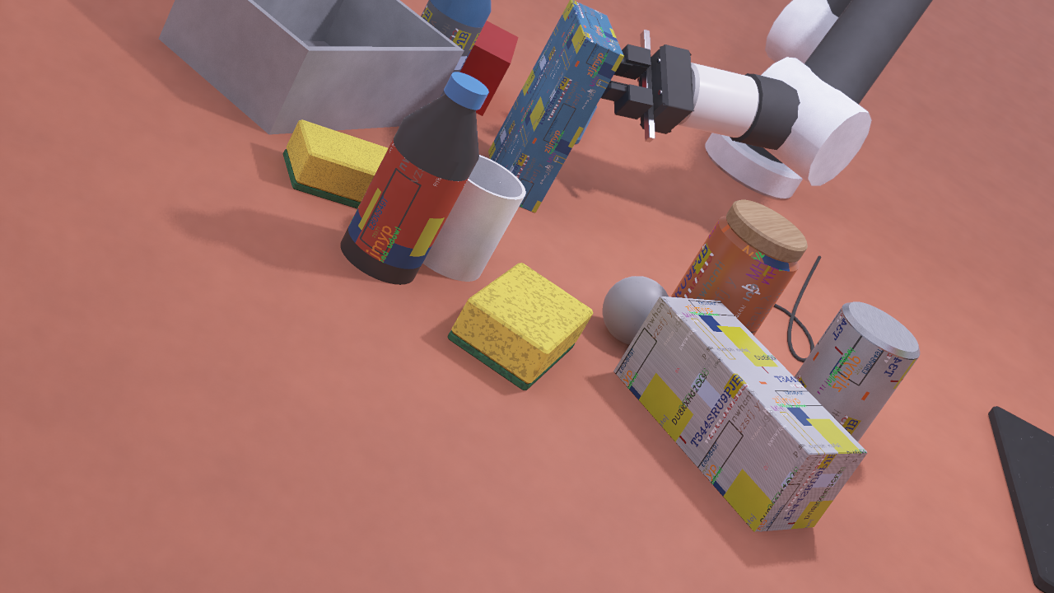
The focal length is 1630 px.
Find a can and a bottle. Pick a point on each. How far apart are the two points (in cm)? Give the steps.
Can: at (858, 365), depth: about 131.3 cm
Bottle: at (417, 184), depth: about 119.0 cm
Difference across the image: about 37.3 cm
Depth difference = 131.3 - 119.0 = 12.3 cm
Total distance = sqrt(difference across the image^2 + depth difference^2) = sqrt(37.3^2 + 12.3^2) = 39.3 cm
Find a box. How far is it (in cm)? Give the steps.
Location: (739, 414)
Edge pixels: (644, 321), (827, 508)
Apparent span = sqrt((827 - 644)^2 + (508 - 321)^2) = 262 px
Actual span: about 19.8 cm
Depth = focal length * actual span / apparent span = 1630 * 19.8 / 262 = 123.2 cm
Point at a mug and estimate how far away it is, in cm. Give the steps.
Location: (476, 221)
Edge pixels: (448, 277), (505, 168)
Apparent span = sqrt((505 - 448)^2 + (277 - 168)^2) = 123 px
Actual span: about 10.1 cm
Depth = focal length * actual span / apparent span = 1630 * 10.1 / 123 = 133.8 cm
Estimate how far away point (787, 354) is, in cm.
148.8
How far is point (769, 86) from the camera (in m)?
1.565
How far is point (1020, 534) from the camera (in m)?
1.400
